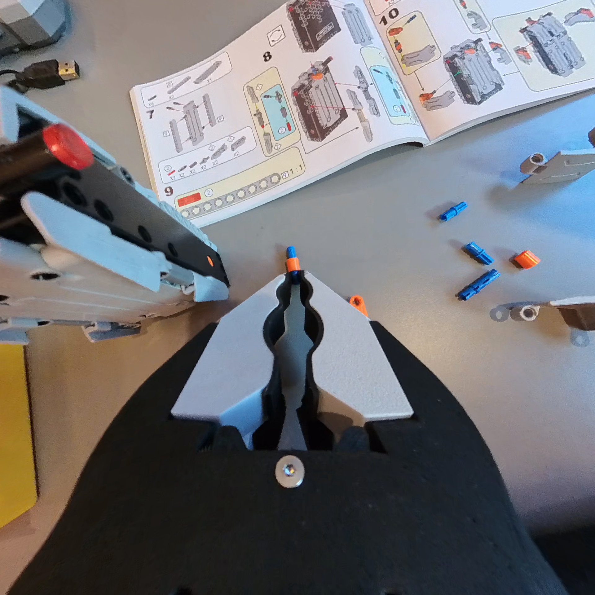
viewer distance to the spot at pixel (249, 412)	68 mm
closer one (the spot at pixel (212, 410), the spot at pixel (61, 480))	the spot at pixel (212, 410)
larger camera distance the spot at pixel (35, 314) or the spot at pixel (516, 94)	the spot at pixel (516, 94)
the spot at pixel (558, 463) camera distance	126 mm
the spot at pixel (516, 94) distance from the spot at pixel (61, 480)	359 mm
